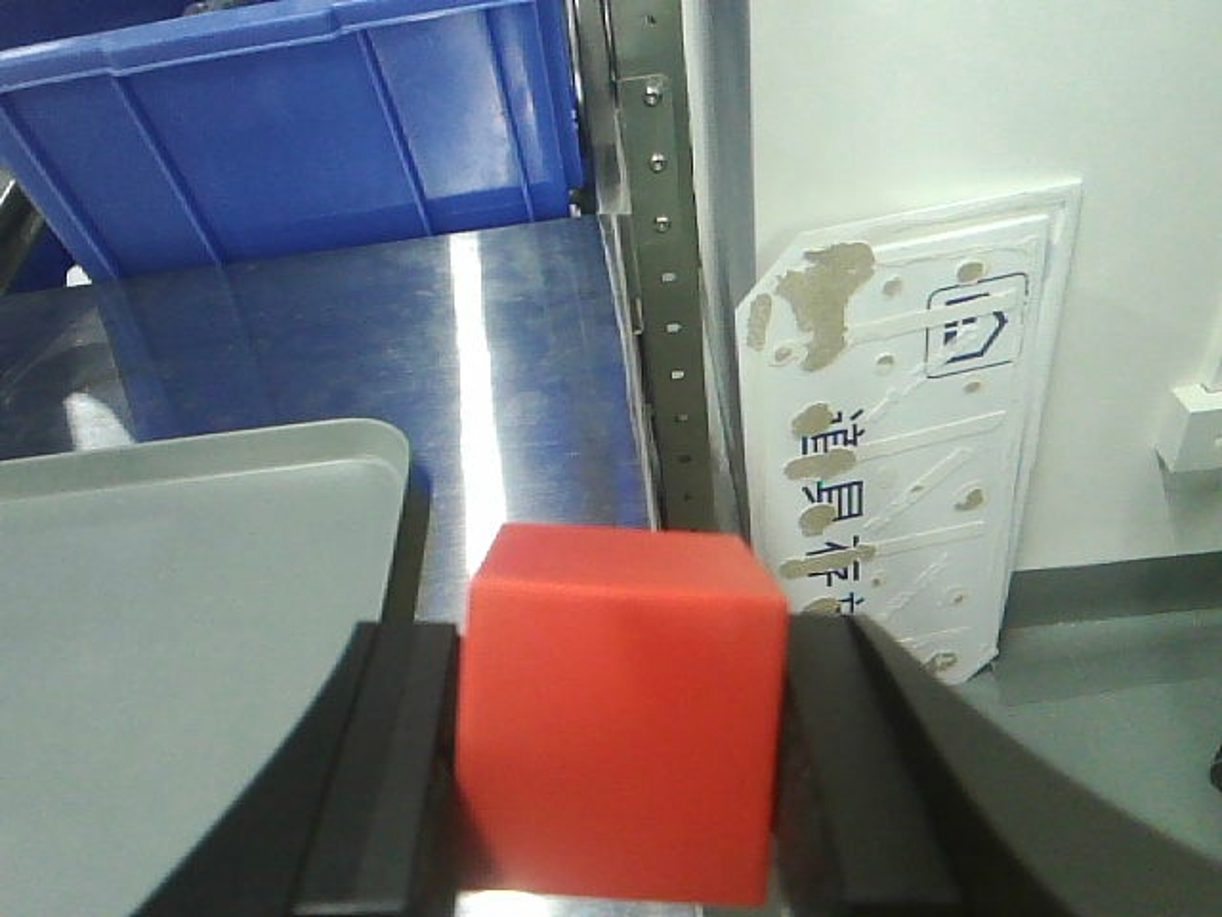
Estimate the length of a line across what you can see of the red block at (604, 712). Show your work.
Real span ≈ 3.2 cm
Opposite edges: (458, 703), (777, 723)
Span in pixels = sqrt((777 - 458)^2 + (723 - 703)^2) = 320 px
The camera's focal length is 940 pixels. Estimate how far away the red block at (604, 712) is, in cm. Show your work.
Distance = focal length * real span / span in pixels = 940 * 3.2 / 320 = 9.4 cm
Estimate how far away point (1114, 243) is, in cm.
88.6
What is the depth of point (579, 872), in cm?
9.6
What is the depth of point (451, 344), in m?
0.488
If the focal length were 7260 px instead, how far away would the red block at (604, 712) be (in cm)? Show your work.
Distance = focal length * real span / span in pixels = 7260 * 3.2 / 320 = 72.6 cm
